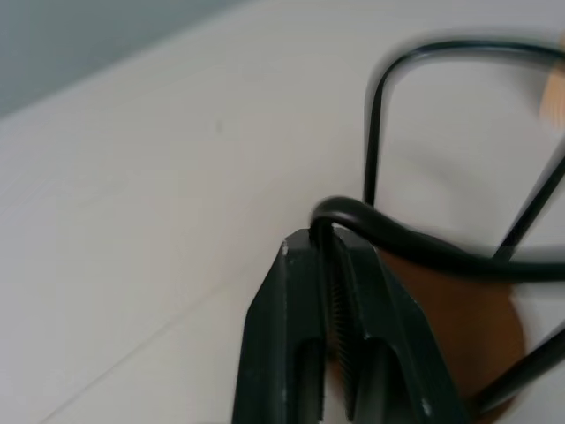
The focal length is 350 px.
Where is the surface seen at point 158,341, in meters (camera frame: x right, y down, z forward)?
(-0.076, 0.078, 0.211)

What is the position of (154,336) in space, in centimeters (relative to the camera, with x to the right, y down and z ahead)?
(-7.9, 7.6, 21.3)

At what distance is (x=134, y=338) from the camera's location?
8.48 inches

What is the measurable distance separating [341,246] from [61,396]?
0.215 metres

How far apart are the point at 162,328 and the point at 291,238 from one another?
0.166 metres

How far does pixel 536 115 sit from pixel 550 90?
22 mm

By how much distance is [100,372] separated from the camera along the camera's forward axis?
207 millimetres

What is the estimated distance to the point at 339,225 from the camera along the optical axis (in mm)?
85

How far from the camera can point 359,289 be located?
0.067 m

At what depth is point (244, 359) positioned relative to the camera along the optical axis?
6.1cm

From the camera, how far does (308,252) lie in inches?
3.03

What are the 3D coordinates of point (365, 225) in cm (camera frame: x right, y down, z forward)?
(1.7, 0.2, 7.2)

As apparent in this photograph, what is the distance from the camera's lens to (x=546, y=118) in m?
0.256

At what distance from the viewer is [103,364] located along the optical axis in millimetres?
209

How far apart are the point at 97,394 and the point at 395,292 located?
0.204m

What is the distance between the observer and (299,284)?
0.068m
